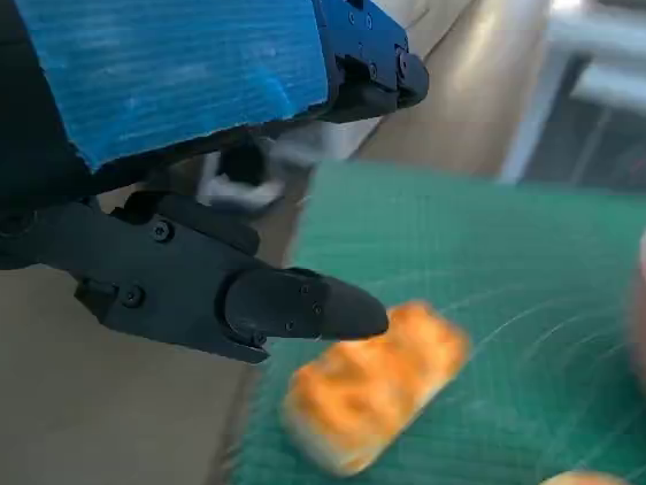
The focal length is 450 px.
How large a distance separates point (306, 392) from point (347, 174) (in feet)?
0.887

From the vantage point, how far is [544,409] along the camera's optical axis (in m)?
0.274

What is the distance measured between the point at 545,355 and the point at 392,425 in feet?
0.481

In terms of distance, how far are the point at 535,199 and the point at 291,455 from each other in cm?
33.8

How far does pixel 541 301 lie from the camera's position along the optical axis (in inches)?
13.35

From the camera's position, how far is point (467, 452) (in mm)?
253

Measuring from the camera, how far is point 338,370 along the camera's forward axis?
22.8 cm

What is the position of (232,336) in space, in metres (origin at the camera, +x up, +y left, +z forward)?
(-0.019, 0.018, 0.093)

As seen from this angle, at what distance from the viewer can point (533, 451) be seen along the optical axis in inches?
10.04

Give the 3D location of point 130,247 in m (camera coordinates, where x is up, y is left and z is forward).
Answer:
(-0.001, 0.032, 0.077)

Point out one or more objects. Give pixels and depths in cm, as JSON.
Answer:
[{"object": "loaf", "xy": [369, 387], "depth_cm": 22.0}]

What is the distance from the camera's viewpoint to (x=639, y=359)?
0.244m

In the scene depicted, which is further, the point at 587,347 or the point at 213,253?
the point at 587,347

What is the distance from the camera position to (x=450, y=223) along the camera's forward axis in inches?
15.84

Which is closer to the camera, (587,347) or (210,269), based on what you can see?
(210,269)

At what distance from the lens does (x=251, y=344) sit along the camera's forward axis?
0.097 metres

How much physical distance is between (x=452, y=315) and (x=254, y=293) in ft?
0.854

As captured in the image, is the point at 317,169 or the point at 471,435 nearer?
the point at 471,435
